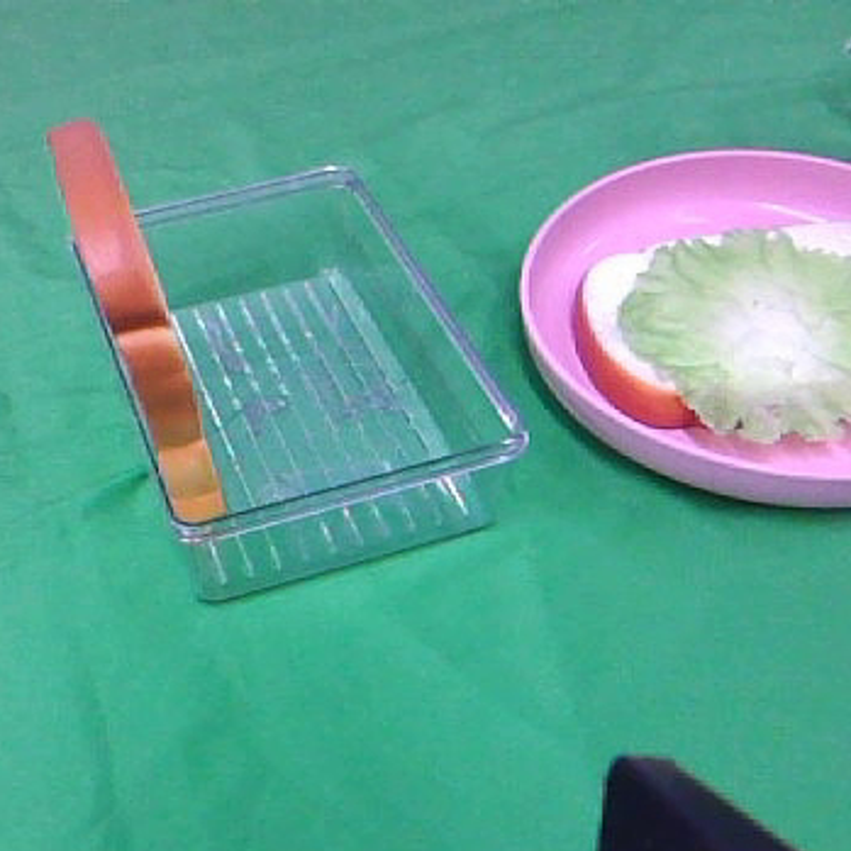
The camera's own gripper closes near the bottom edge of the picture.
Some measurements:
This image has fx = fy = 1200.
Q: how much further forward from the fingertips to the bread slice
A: About 369 mm.
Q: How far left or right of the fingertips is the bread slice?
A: Roughly 154 mm to the right.
